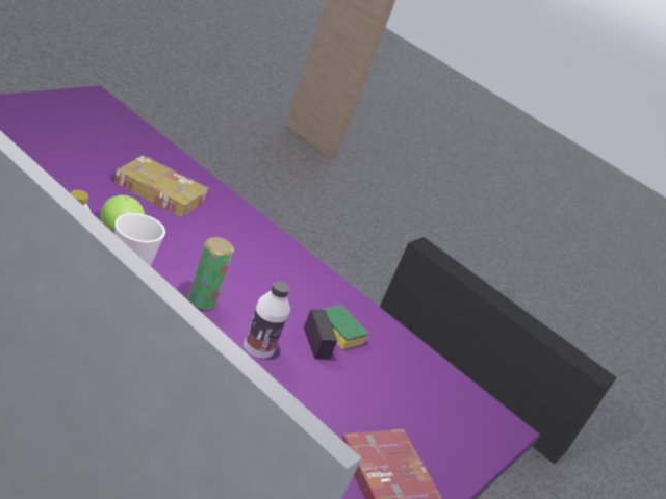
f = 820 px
Straight-line distance, the sponge at (346, 327) to the can at (210, 272): 28 cm.
Between the box at (161, 186) and the block at (319, 334), the nearer to the camera turns out to be the block.
The can at (210, 272) has a depth from the camera of 148 cm.
